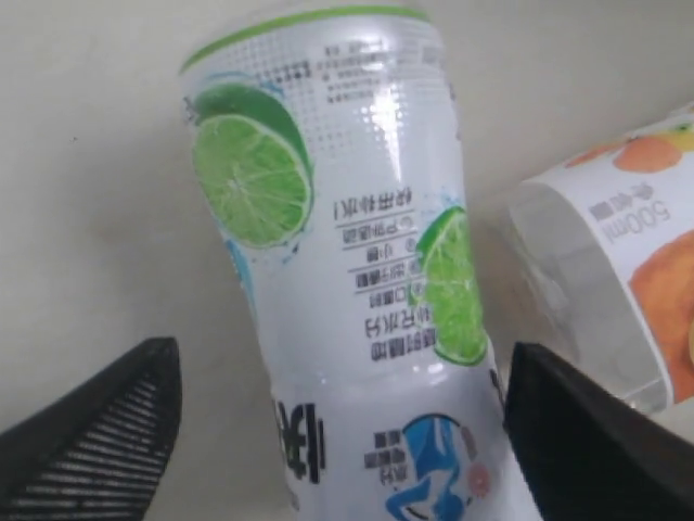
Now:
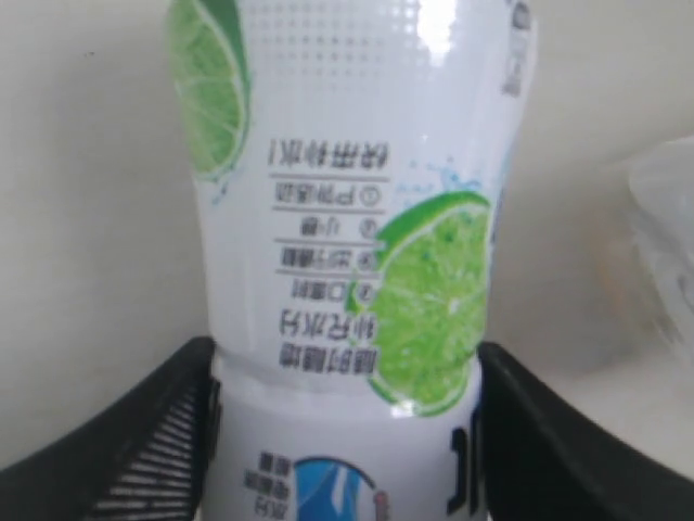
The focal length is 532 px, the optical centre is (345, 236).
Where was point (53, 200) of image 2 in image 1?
[44, 259]
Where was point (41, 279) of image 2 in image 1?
[36, 328]
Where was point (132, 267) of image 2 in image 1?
[115, 311]
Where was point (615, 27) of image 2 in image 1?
[488, 91]
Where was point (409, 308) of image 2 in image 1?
moved
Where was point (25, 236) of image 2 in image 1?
[20, 291]
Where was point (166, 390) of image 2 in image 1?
on the gripper
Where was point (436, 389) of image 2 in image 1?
moved
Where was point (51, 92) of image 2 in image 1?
[39, 170]
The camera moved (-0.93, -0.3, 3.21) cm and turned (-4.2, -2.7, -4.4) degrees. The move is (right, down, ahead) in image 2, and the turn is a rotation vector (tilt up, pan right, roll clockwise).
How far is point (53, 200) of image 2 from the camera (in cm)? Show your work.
Match in image 1: (44, 259)
Lens distortion: small
Without the rotation = (44, 259) rotated by (4.2, 2.7, 4.4) degrees = (77, 198)
Shift in x = 77 - 53 = 24 px
Pixels from centre = 77 - 345 = -268 px
Depth = (focal length * move right - pixels from centre * move ahead) / shift = (532 * (-0.93) - (-268) * 3.21) / 24 = (-494.76 - (-860.28)) / 24 = 365.52 / 24 = 15.2 cm
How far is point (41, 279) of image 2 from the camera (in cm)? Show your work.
Match in image 1: (36, 328)
Lens distortion: small
Without the rotation = (36, 328) rotated by (4.2, 2.7, 4.4) degrees = (67, 264)
Shift in x = 67 - 41 = 26 px
Pixels from centre = 67 - 345 = -278 px
Depth = (focal length * move right - pixels from centre * move ahead) / shift = (532 * (-0.93) - (-278) * 3.21) / 26 = (-494.76 - (-892.38)) / 26 = 397.62 / 26 = 15.3 cm
